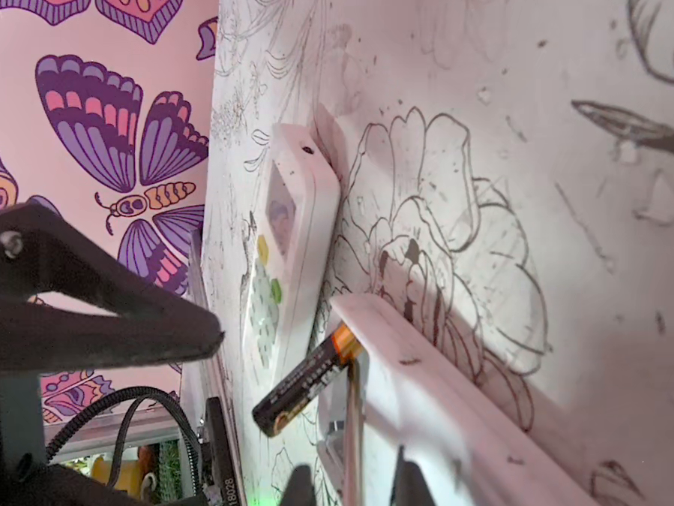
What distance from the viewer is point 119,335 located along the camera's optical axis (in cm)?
12.5

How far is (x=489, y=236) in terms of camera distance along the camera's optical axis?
0.378ft

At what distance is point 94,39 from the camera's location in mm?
462

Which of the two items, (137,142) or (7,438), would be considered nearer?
(7,438)

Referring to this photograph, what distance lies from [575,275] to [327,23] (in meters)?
0.148

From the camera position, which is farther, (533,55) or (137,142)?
(137,142)

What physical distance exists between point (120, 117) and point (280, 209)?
373mm

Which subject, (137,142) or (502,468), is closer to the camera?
(502,468)

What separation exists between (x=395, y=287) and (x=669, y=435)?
8.7cm

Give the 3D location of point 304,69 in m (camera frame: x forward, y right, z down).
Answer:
(0.228, -0.015, -0.080)

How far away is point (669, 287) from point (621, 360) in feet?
0.049

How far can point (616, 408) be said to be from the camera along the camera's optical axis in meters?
0.088

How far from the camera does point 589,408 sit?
0.093m

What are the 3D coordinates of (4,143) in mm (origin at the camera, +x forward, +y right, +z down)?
(487, -316, -100)

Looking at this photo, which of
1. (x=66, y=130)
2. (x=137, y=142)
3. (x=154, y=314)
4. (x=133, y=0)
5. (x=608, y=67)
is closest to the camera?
(x=608, y=67)

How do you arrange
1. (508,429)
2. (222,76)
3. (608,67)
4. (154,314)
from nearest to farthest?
(608,67)
(508,429)
(154,314)
(222,76)

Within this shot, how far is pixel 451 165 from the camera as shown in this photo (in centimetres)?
12.7

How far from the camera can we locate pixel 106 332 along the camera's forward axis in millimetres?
124

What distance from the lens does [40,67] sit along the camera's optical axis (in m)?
0.461

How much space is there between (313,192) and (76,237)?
0.251 ft

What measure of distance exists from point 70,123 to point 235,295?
0.258 metres

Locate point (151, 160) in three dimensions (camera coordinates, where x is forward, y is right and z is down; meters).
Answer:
(0.546, -0.199, -0.096)

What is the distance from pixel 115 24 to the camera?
461 millimetres
